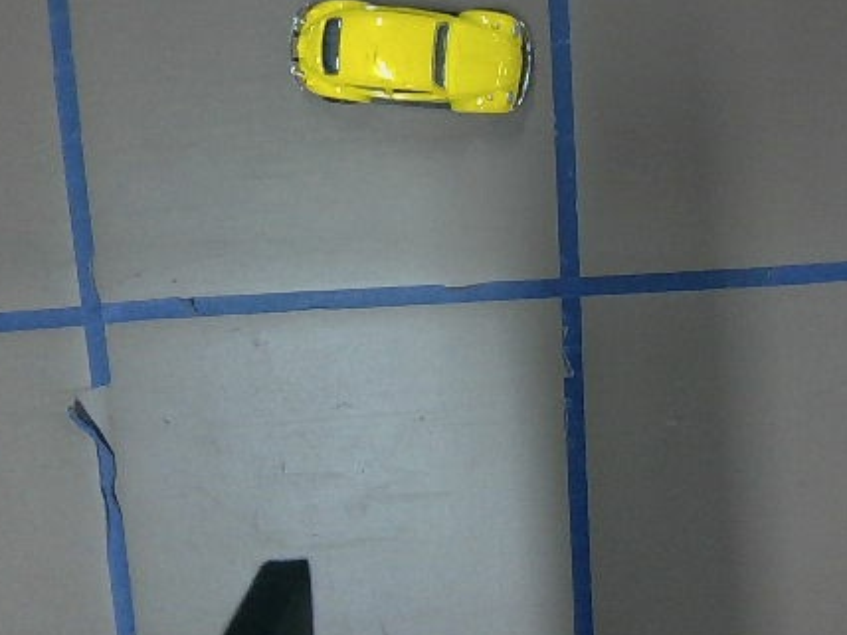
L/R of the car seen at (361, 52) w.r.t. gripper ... Left
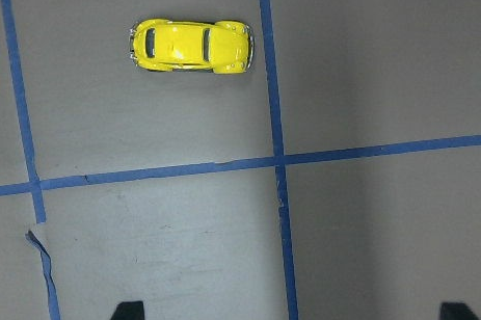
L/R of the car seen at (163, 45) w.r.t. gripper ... Left
